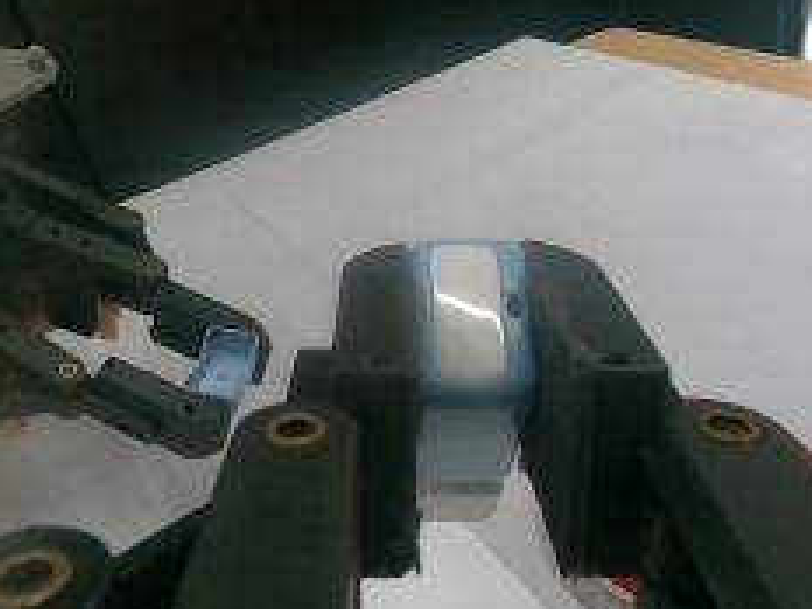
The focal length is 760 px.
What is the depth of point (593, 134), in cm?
45.8
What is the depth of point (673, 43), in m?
0.61
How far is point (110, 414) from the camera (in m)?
0.21
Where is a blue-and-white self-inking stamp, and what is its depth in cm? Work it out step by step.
Location: (467, 271)
Endpoints: (470, 242), (479, 515)
Span in the image = √((479 - 470)² + (515 - 242)²) = 273 px
Physical span ≈ 3.6 cm
Depth = focal length · physical span / span in the image = 760 · 3.6 / 273 = 10.0 cm
